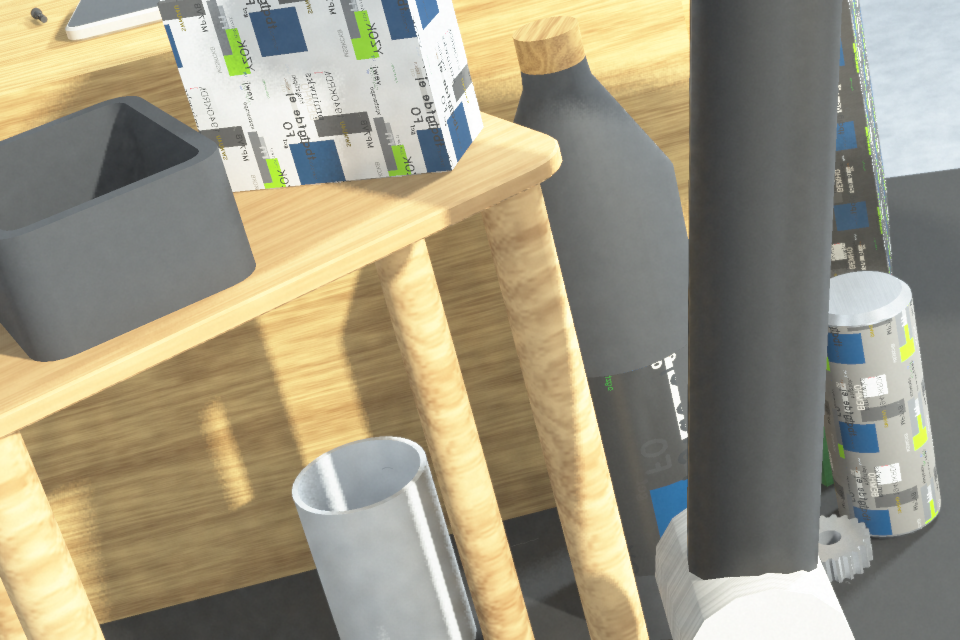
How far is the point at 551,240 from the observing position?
27.27 inches

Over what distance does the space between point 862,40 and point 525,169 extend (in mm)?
576

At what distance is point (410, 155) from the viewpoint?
688mm

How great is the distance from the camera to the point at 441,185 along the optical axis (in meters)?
0.677

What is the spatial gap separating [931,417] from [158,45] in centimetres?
47.8

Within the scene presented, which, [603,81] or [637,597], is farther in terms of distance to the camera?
[603,81]

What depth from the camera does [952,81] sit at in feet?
10.363

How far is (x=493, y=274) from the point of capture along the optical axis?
0.957 meters

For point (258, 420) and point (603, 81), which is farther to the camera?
point (258, 420)

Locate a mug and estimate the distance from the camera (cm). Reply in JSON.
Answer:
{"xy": [383, 543], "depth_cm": 87.1}

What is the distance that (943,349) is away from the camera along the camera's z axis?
107.8cm

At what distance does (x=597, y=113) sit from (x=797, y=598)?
0.275 m

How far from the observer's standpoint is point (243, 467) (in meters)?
0.993

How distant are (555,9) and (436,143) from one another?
0.240 metres

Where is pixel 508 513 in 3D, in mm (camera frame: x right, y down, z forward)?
(16, 111, 1023)

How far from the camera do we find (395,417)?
0.989m

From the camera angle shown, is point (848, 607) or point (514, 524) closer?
point (848, 607)

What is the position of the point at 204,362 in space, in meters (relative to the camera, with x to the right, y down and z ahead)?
(-0.149, 0.023, 0.963)

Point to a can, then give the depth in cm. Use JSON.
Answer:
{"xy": [878, 407], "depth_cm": 88.4}
